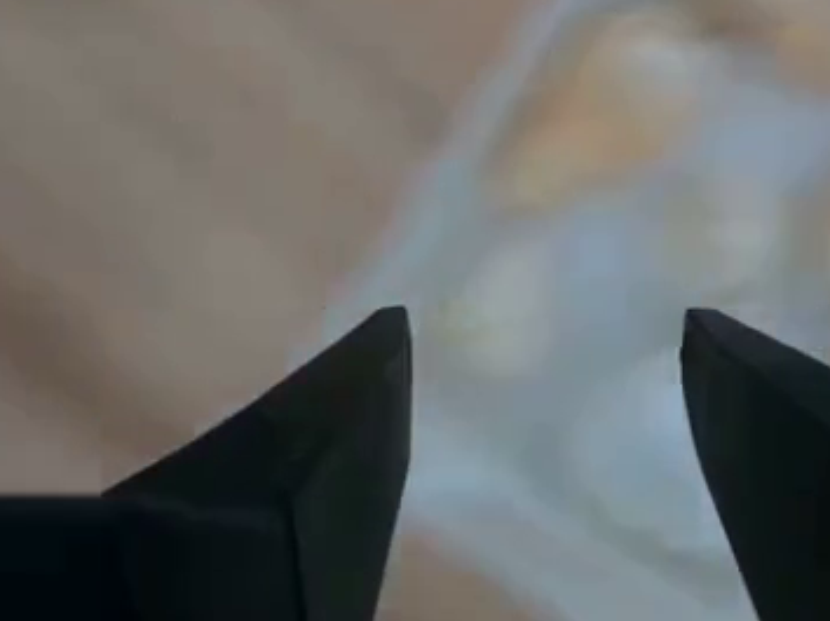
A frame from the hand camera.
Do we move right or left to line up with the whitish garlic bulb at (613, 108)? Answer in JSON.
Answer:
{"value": "right"}
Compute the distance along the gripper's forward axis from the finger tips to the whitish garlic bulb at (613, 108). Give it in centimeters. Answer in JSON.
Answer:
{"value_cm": 13.7}
